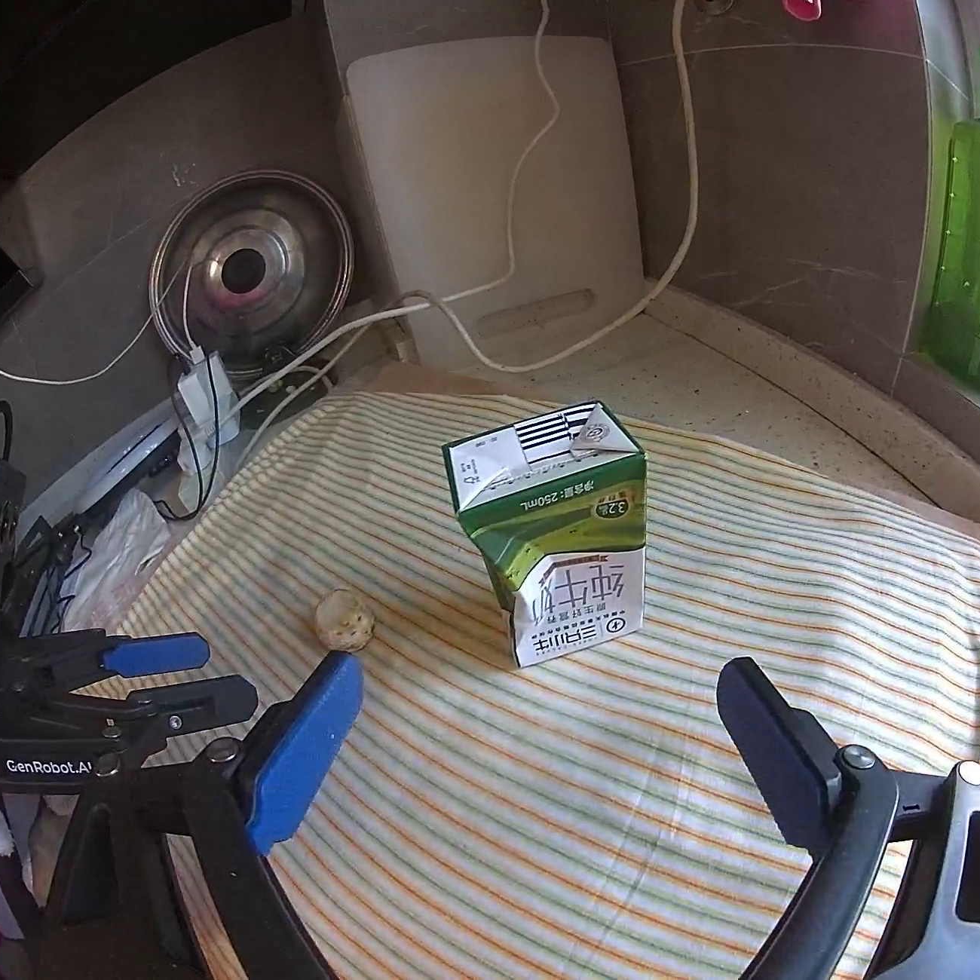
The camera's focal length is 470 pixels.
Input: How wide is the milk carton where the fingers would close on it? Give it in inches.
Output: roughly 2.4 in
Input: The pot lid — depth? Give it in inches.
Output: roughly 17.7 in
